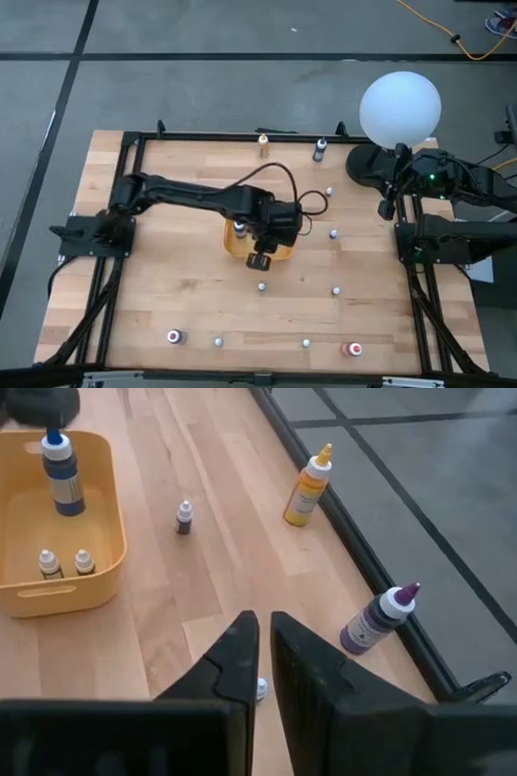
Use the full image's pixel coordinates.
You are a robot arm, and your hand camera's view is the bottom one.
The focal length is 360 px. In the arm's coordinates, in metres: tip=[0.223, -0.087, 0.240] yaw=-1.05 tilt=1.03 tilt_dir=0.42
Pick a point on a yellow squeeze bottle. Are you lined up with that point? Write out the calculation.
Yellow squeeze bottle: at (310, 486)
Where the gripper would land if lowered straight down: (185, 775)
Offset right in the picture ~ 0.125 m
Offset up in the picture ~ 0.304 m
Picture right, in the arm's axes = (cos(yaw), sin(yaw)) = (cos(-1.05), sin(-1.05)) = (0.498, -0.867)
Picture up, in the arm's axes = (-sin(yaw), cos(yaw)) = (0.867, 0.498)
Move = offset right * picture right + offset up * picture up = 0.125 * (0.498, -0.867) + 0.304 * (0.867, 0.498) = (0.326, 0.043) m
New position = tip + move = (0.223, -0.087) + (0.326, 0.043) = (0.549, -0.044) m
Distance to move = sqrt(0.326**2 + 0.043**2) = 0.329 m
Lined up (within 0.02 m)? 0.329 >= 0.02, so no
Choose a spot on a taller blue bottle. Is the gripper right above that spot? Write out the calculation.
Taller blue bottle: at (63, 474)
Where the gripper would land if lowered straight down: (185, 775)
Offset right in the picture ~ -0.155 m
Offset up in the picture ~ 0.270 m
Picture right, in the arm's axes = (cos(yaw), sin(yaw)) = (cos(-1.05), sin(-1.05)) = (0.498, -0.867)
Picture up, in the arm's axes = (-sin(yaw), cos(yaw)) = (0.867, 0.498)
Move = offset right * picture right + offset up * picture up = -0.155 * (0.498, -0.867) + 0.270 * (0.867, 0.498) = (0.157, 0.269) m
New position = tip + move = (0.223, -0.087) + (0.157, 0.269) = (0.380, 0.182) m
Distance to move = sqrt(0.157**2 + 0.269**2) = 0.311 m
Lined up (within 0.02 m)? 0.311 >= 0.02, so no
